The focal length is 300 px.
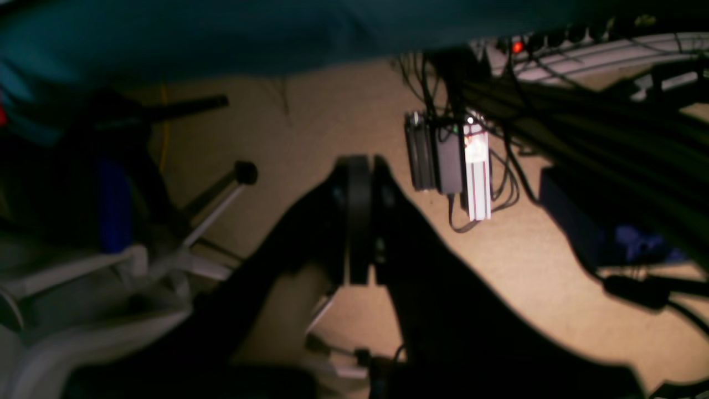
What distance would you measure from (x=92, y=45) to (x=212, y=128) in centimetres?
95.3

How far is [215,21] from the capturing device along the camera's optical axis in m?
0.119

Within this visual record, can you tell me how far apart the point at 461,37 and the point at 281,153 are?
2.998 ft

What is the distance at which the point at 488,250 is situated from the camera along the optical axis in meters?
1.015

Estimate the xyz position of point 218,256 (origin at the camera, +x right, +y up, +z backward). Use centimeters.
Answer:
(-56.1, -21.2, -118.8)

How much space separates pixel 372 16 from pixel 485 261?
3.448 feet

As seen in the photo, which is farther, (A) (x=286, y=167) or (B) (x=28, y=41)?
(A) (x=286, y=167)

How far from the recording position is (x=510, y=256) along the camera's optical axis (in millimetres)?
1014

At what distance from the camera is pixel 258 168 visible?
3.353 feet

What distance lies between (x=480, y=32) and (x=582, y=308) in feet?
4.158

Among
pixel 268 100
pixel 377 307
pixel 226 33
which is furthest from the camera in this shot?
pixel 377 307

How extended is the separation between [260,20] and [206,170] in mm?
1060

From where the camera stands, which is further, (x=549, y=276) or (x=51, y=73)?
(x=549, y=276)

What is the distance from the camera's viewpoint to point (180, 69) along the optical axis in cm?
13.7

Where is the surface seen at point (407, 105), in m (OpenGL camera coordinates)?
(0.135, 0.278, -0.860)

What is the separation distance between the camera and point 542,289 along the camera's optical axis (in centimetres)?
104.9

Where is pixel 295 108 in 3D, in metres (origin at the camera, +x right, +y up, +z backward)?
(-0.199, 0.288, -0.925)

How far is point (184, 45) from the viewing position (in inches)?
5.00

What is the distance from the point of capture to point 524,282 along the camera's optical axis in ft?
3.433

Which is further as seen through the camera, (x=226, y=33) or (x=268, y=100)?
(x=268, y=100)

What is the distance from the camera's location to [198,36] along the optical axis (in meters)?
0.124

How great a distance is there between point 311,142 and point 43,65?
0.828 m

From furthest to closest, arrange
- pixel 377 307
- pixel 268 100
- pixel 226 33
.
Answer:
pixel 377 307
pixel 268 100
pixel 226 33
